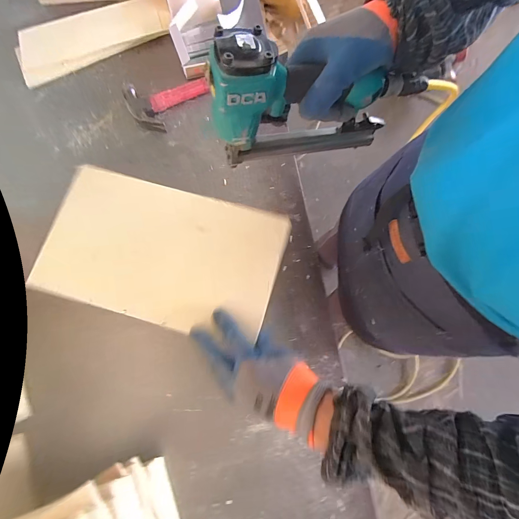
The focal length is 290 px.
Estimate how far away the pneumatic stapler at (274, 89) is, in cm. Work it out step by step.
Opposite edges: (209, 81), (390, 81)
True size ≈ 20.7 cm
Apparent size = 390 − 209 = 181 px
Depth = focal length × true size ÷ apparent size = 290 × 20.7 ÷ 181 = 33.2 cm
